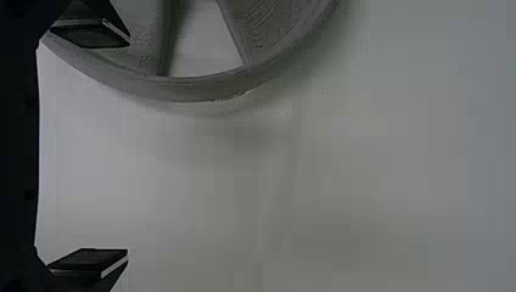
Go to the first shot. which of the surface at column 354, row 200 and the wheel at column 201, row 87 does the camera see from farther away surface at column 354, row 200
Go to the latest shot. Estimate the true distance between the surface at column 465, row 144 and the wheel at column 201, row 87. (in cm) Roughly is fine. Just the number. 26
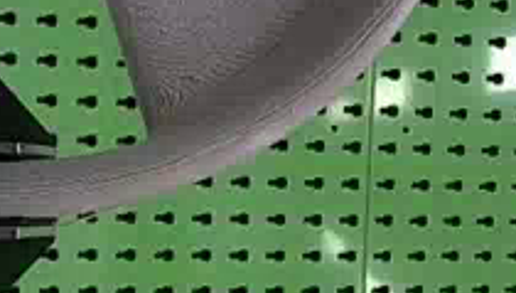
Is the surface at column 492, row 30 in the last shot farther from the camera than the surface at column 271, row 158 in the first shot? Yes.
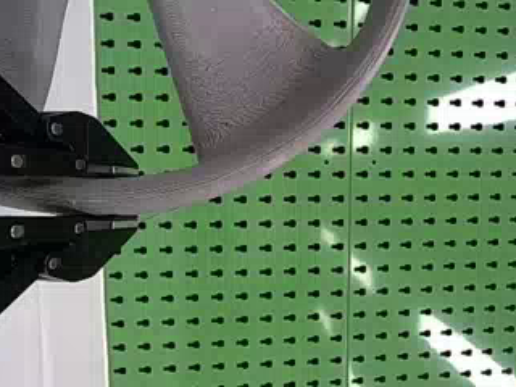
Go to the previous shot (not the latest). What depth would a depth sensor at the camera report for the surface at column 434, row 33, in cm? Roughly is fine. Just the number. 73
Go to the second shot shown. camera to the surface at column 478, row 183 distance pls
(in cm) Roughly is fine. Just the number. 74
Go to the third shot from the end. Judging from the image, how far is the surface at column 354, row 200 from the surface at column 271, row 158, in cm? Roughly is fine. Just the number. 9
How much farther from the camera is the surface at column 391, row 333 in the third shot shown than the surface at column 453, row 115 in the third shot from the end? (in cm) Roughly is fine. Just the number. 47
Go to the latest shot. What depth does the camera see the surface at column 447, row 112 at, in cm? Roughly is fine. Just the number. 71
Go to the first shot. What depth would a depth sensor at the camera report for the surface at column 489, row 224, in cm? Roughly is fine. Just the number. 26
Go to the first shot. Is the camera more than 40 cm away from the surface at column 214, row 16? No.
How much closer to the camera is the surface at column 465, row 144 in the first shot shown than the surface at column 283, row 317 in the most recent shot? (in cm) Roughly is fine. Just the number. 46
